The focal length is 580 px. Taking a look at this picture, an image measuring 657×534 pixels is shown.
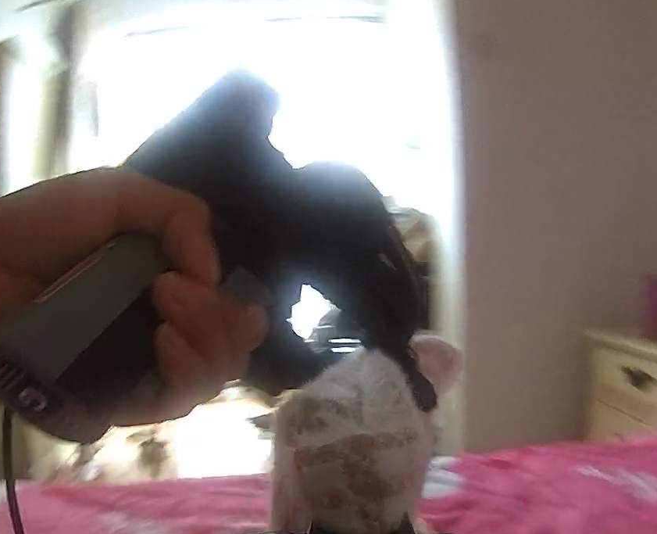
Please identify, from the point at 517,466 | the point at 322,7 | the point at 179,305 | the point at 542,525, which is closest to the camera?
the point at 179,305

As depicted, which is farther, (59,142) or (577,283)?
(59,142)

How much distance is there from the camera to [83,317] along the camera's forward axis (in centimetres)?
17.1

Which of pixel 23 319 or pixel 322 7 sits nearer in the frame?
pixel 23 319

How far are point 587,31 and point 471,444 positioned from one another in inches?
52.03

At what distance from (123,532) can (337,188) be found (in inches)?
17.68

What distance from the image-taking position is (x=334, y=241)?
9.28 inches

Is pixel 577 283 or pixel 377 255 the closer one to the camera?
pixel 377 255

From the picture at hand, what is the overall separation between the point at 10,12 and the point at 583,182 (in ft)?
8.294

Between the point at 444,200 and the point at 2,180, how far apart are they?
1.481m

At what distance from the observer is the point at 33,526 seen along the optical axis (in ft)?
1.713

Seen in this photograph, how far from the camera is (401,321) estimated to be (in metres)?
0.241

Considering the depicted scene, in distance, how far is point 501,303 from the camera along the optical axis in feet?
5.320

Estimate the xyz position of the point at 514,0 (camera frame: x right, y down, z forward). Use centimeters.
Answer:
(54.4, -83.6, 161.3)

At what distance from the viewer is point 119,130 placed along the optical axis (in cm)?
291.7

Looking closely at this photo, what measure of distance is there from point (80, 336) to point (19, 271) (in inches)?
1.83

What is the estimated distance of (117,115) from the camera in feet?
9.560

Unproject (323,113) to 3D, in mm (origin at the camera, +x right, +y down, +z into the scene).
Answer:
(-36, -851, 3196)

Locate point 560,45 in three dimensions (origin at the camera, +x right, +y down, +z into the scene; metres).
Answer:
(0.681, -0.697, 1.608)

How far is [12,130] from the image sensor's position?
1899 mm

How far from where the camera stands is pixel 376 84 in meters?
3.173

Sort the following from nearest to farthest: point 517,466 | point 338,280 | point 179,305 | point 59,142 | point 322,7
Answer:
point 179,305 < point 338,280 < point 517,466 < point 59,142 < point 322,7

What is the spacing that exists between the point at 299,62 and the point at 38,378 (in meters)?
3.247
